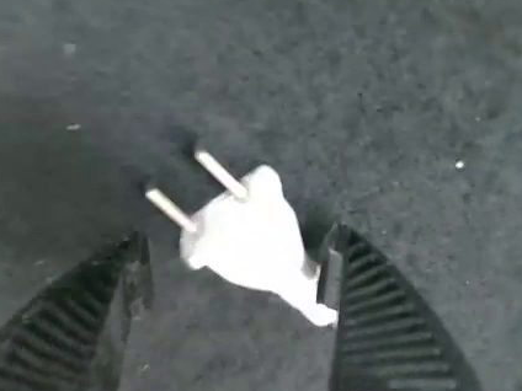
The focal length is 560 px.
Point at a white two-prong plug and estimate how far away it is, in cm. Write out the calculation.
Position in the image: (243, 236)
Edges: (210, 267), (295, 218)
Size in the image = sqrt((295 - 210)**2 + (267 - 218)**2) = 98 px
True size ~ 2.2 cm
Distance = focal length * true size / size in the image = 560 * 2.2 / 98 = 12.6 cm
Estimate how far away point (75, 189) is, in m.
0.12
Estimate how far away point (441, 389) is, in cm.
8.6
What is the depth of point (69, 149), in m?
0.11
